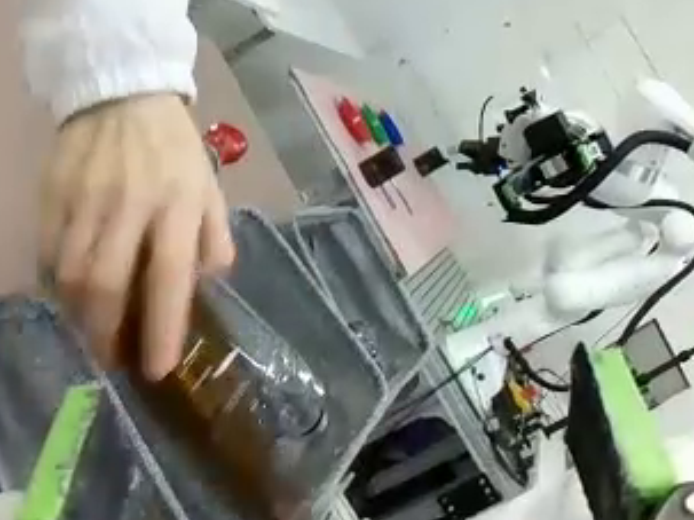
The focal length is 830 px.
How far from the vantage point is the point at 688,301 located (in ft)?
9.728

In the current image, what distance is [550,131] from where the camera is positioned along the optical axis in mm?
986

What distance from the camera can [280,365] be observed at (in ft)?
2.560

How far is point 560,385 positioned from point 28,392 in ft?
7.339

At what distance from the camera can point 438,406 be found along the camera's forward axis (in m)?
2.049

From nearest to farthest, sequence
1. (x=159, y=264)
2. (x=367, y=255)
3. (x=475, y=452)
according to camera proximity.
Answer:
(x=159, y=264), (x=367, y=255), (x=475, y=452)

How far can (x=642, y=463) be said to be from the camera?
0.111 meters

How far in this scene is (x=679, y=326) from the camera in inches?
117.42

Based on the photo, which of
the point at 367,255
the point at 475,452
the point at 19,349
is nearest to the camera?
the point at 19,349

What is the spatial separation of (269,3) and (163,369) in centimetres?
153.0

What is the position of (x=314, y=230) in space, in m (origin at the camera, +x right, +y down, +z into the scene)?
(-0.042, -0.039, 1.108)

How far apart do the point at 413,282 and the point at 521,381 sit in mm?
442

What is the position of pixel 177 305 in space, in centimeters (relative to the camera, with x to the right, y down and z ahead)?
(-8.1, 2.3, 39.2)

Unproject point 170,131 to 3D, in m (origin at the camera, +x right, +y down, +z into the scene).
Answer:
(-0.088, -0.063, 0.404)

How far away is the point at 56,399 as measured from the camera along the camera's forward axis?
1.462 ft

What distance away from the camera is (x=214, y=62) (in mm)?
1169

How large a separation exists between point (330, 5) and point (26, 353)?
267.8cm

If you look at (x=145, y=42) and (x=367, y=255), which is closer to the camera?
(x=145, y=42)

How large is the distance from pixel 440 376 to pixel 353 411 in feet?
4.300

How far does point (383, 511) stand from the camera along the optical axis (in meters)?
2.267

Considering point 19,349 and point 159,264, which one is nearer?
point 159,264

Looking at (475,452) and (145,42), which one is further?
(475,452)

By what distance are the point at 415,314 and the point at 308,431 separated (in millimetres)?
383
